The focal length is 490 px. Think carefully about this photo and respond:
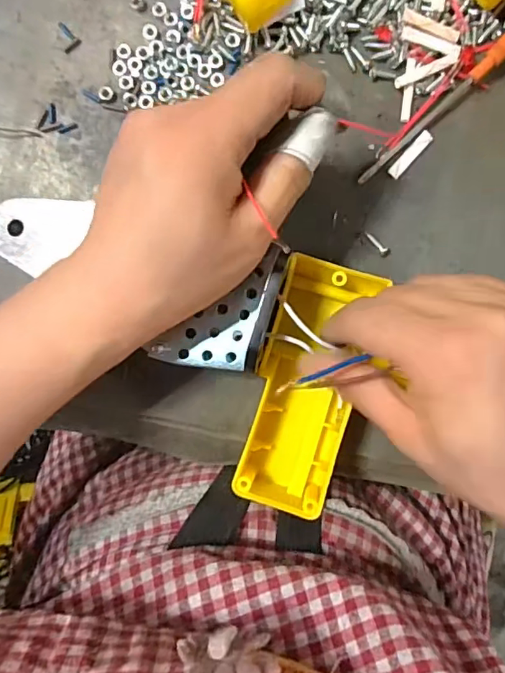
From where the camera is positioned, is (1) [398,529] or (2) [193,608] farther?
(1) [398,529]

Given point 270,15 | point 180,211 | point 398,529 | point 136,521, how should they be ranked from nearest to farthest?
1. point 180,211
2. point 270,15
3. point 136,521
4. point 398,529

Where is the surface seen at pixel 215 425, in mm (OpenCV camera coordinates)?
(-18, 45, 261)

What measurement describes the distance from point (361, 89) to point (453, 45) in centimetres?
5.0

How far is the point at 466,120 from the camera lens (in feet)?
0.79

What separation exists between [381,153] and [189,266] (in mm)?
128

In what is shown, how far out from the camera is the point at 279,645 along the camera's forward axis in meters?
0.22

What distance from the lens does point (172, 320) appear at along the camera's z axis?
19.4 centimetres

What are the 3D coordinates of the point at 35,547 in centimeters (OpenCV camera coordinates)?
(-14.6, 14.2, 36.3)

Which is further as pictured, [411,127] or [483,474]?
[411,127]

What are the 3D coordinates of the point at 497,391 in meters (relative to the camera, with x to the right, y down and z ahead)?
(0.081, 0.018, 0.157)

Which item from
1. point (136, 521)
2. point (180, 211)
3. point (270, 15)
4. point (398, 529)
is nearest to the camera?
point (180, 211)

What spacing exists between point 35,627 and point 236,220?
0.17 meters

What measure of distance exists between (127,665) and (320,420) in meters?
0.12

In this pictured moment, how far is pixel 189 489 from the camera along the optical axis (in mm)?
303

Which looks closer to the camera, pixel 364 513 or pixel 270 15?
pixel 270 15

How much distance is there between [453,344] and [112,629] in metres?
0.17

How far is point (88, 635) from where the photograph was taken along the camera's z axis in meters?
0.19

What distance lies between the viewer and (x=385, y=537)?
299 mm

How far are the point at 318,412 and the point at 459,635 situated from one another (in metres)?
0.12

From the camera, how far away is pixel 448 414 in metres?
0.16

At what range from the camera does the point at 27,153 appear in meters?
0.25

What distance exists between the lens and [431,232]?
0.24m
